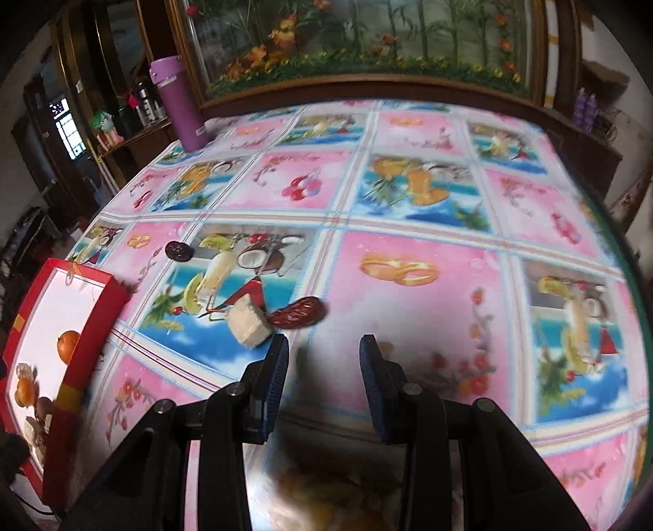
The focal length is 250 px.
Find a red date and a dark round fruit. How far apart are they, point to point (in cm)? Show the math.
Red date: pixel (300, 313), depth ≈ 14.1 cm
Dark round fruit: pixel (178, 250), depth ≈ 19.6 cm
Gap across the image ≈ 12.3 cm
Depth gap = 19.6 - 14.1 = 5.5 cm
Distance = √(gap across the image² + depth gap²) = √(12.3² + 5.5²) = 13.5 cm
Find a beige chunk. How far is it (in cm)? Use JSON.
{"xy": [249, 323], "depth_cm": 13.0}
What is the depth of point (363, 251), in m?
0.18
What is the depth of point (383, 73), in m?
0.84
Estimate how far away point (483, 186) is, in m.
0.22
